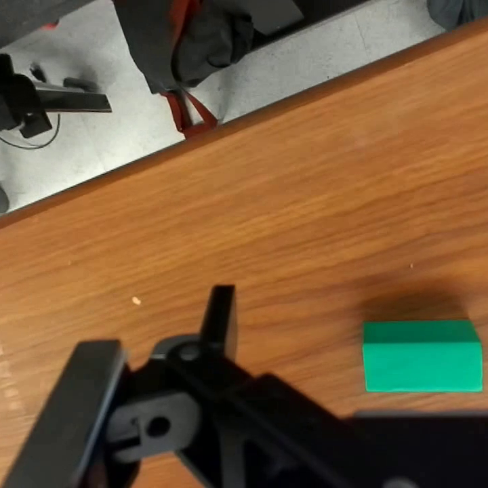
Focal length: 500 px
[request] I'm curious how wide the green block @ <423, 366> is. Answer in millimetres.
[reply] 38 mm
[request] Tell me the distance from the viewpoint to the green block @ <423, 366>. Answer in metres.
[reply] 0.263 m
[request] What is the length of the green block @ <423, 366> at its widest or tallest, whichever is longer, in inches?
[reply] 2.4 in
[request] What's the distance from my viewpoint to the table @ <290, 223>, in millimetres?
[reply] 281 mm
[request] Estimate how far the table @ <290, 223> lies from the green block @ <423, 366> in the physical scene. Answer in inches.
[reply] 4.2 in
